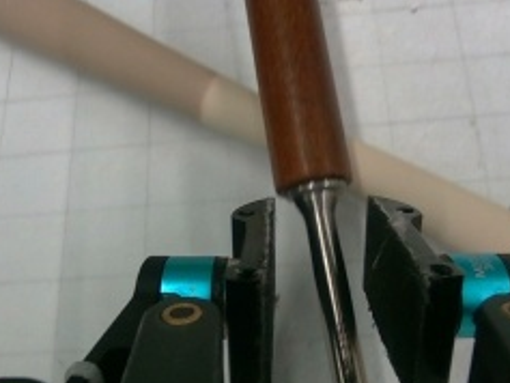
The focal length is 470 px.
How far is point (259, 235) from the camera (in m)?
0.082
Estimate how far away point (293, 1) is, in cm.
9.8
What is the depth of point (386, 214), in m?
0.087
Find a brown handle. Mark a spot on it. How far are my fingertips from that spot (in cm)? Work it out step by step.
Where the fingertips would meet: pixel (310, 247), depth ≈ 11.2 cm
Brown handle: pixel (308, 155), depth ≈ 8.9 cm
Ahead = object depth − fingertip depth = 8.9 − 11.2 = -2.3 cm
Right of the fingertips ≈ -0.2 cm
Down from the fingertips ≈ -1.9 cm
Distance = √(ahead² + right² + down²) = √((-2.3)² + (-0.2)² + (-1.9)²) = 3.0 cm
